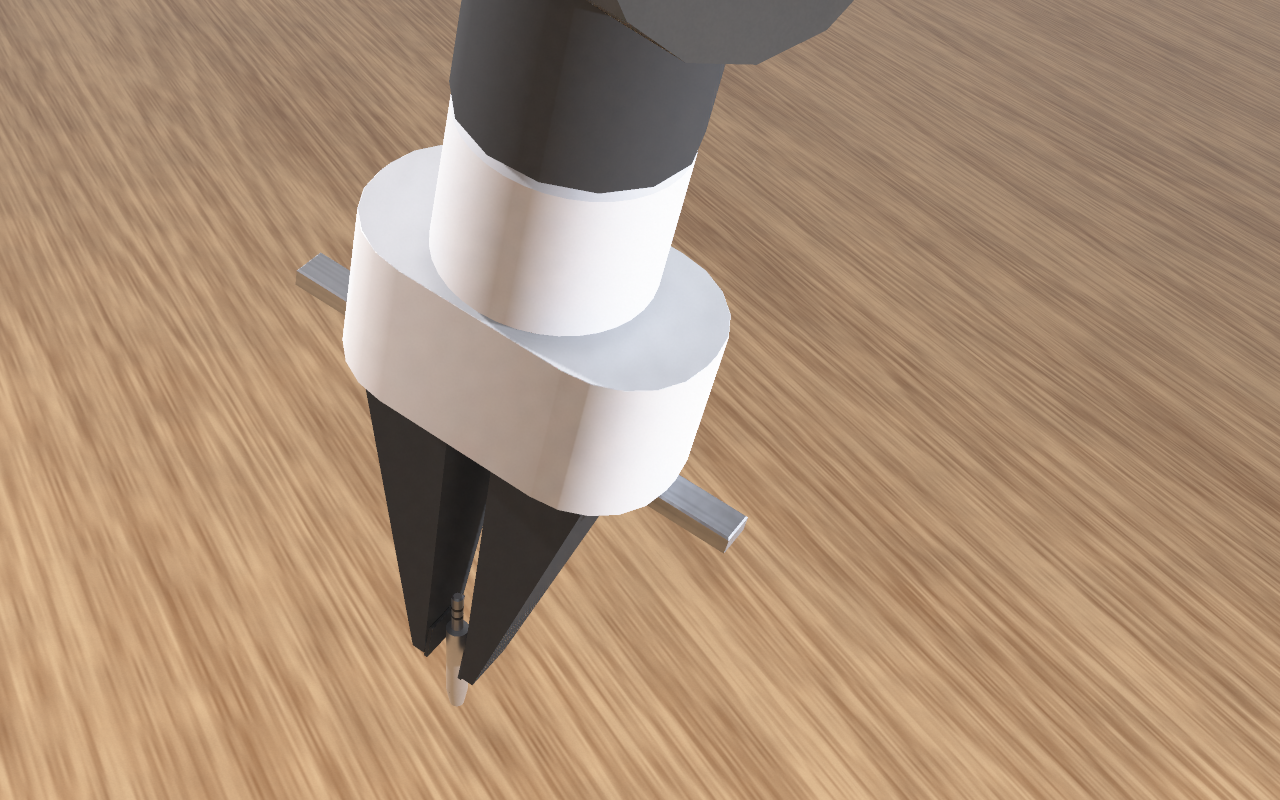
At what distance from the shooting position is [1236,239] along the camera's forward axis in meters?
1.784

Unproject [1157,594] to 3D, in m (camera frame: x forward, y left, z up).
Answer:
(1.065, -0.313, -0.117)

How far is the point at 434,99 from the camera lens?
1.599 m

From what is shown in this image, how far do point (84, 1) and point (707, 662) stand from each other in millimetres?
1040

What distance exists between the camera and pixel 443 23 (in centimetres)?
183.0

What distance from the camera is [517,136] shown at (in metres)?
0.352

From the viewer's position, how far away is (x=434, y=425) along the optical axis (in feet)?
1.383

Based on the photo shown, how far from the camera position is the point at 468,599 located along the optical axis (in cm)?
89.1

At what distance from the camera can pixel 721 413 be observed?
1151 mm

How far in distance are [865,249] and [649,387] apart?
1.137m

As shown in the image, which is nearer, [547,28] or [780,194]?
[547,28]

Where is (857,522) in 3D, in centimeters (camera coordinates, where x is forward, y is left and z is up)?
(106.0, -13.1, -7.4)

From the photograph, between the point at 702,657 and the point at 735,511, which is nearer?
the point at 735,511

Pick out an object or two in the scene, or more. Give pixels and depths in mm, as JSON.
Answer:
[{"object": "plug", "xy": [456, 651], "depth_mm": 517}]

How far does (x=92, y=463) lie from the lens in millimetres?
925

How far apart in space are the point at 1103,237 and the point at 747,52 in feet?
4.719

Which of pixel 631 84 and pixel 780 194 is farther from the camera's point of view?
pixel 780 194

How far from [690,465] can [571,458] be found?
0.676 meters
